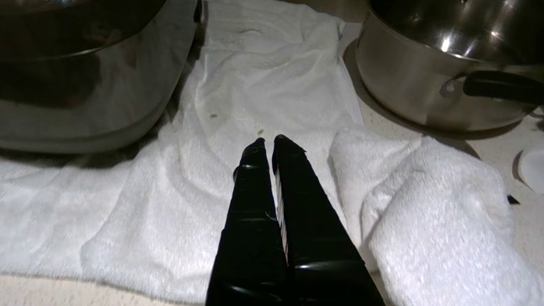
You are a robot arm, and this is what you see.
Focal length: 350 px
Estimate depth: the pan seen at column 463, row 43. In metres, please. around 0.549 metres
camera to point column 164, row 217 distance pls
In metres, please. around 0.335 metres
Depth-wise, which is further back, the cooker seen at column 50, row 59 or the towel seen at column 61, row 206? the towel
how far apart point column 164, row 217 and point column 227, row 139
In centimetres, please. around 12.1 centimetres
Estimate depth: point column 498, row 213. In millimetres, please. around 304 millimetres
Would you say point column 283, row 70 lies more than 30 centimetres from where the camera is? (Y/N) Y
